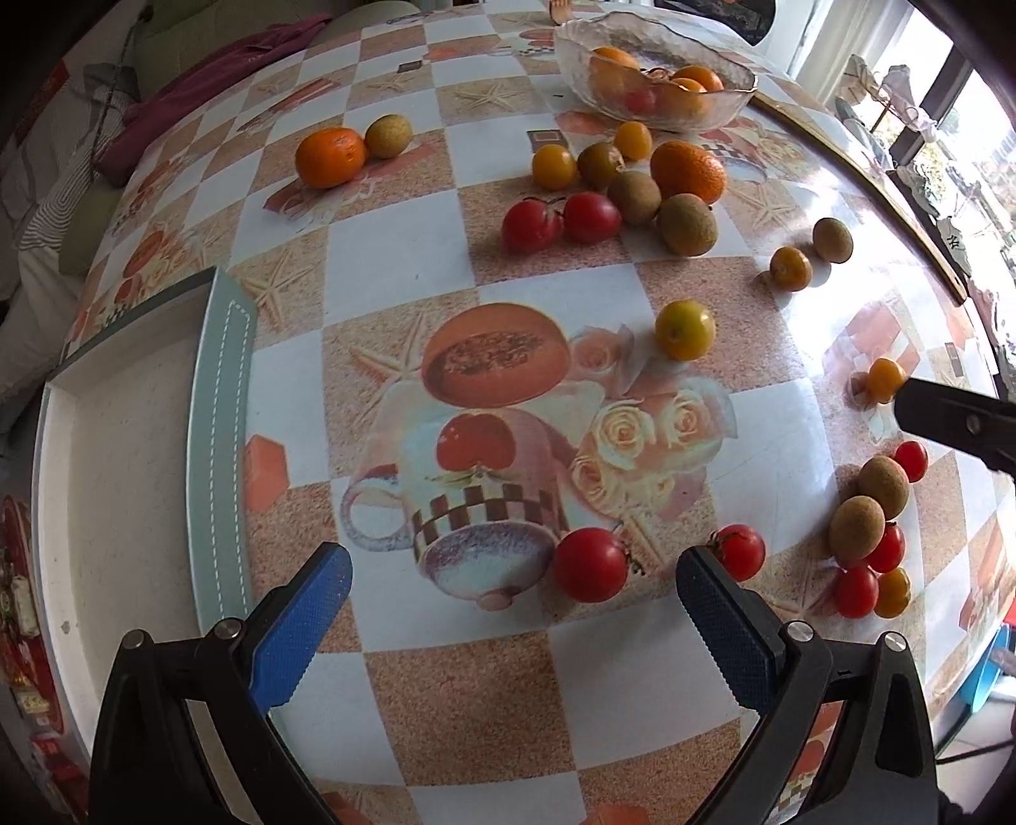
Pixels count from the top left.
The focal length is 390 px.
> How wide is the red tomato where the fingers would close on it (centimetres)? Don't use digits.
Two centimetres
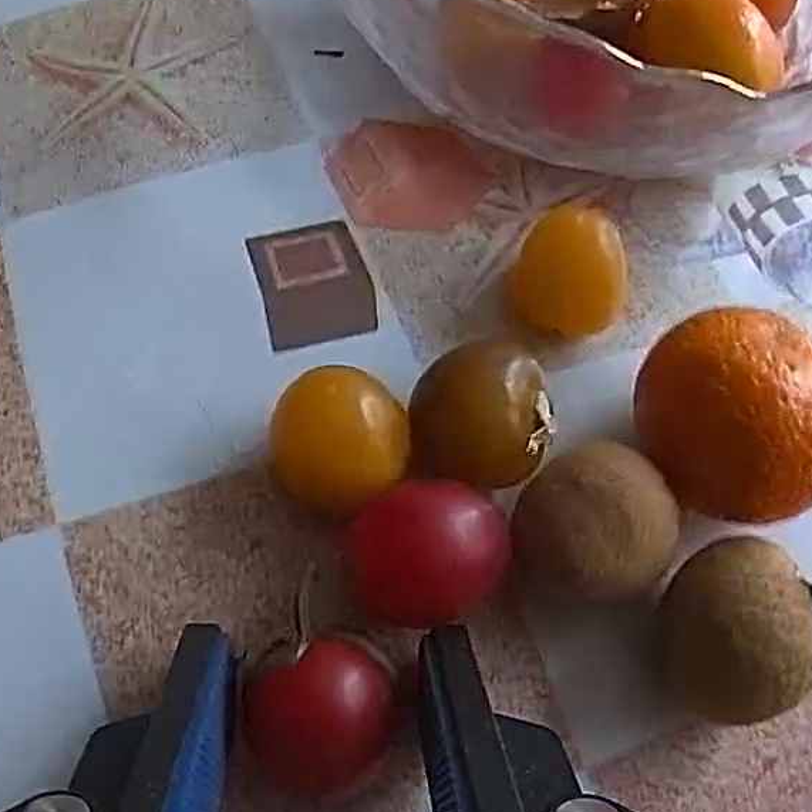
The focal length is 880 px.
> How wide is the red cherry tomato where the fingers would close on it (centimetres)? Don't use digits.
Two centimetres
